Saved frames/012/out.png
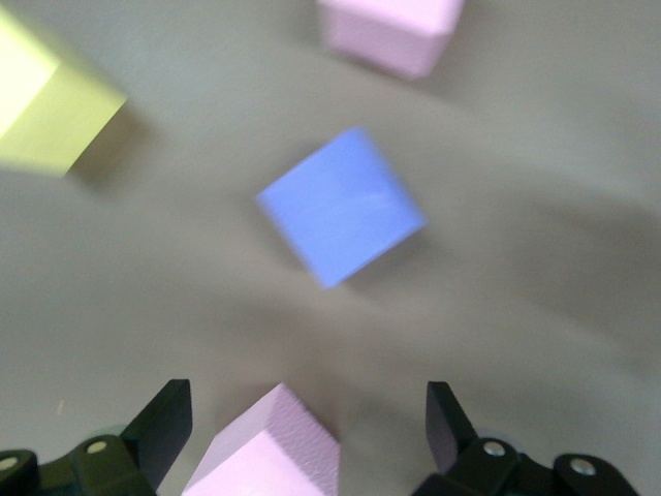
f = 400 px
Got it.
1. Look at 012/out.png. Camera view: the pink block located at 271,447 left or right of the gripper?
left
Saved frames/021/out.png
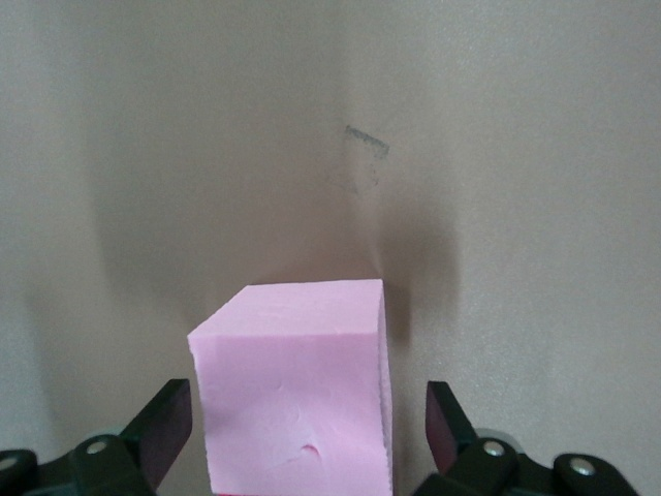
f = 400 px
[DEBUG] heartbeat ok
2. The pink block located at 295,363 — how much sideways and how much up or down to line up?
1 mm left; 33 mm up
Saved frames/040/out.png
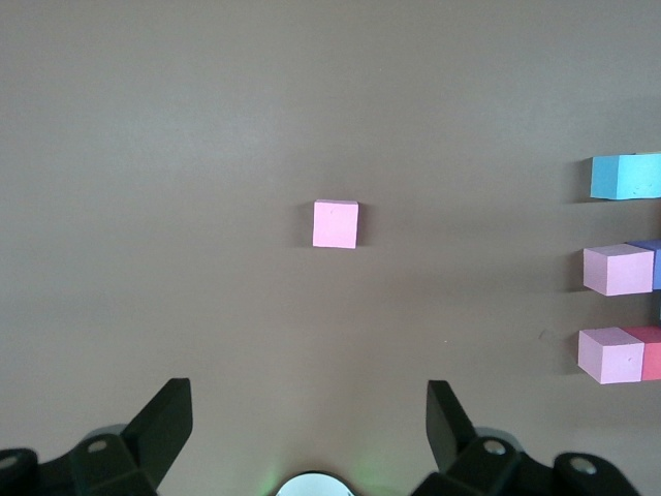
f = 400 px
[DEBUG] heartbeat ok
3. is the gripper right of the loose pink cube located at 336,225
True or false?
false
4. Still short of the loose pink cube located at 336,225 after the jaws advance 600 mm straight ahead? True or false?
false
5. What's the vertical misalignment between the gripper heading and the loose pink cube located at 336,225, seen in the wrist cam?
64 mm up
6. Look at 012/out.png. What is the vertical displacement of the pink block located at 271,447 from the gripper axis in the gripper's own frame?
45 mm down
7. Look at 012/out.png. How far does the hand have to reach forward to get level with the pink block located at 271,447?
43 mm
